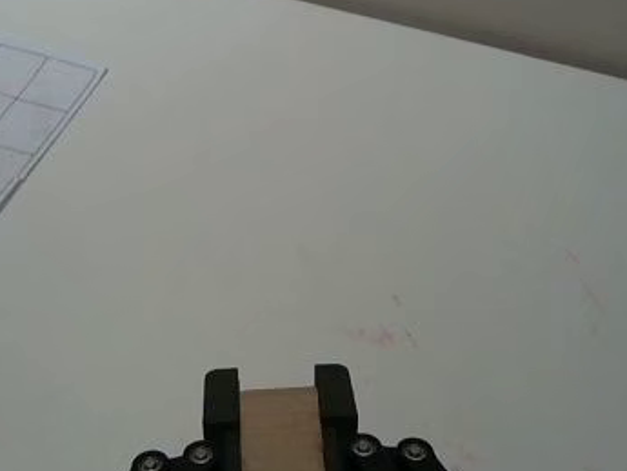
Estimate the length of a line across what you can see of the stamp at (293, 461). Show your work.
True span ≈ 1.7 cm
Endpoints: (242, 464), (324, 460)
Apparent span = √((324 - 242)² + (464 - 460)²) = 82 px
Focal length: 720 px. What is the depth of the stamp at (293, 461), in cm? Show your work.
Distance = focal length × true span / apparent span = 720 × 1.7 / 82 = 14.9 cm
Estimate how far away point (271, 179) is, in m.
0.302
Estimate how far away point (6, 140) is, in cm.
30.3
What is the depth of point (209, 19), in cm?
36.0
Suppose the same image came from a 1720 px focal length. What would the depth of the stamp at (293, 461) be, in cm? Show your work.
Distance = focal length × true span / apparent span = 1720 × 1.7 / 82 = 35.7 cm
